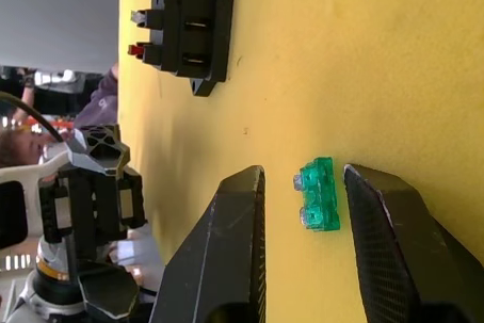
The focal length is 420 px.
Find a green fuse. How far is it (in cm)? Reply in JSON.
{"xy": [319, 195], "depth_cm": 10.8}
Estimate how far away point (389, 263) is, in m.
0.072
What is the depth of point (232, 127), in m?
0.176
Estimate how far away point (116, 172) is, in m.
0.195
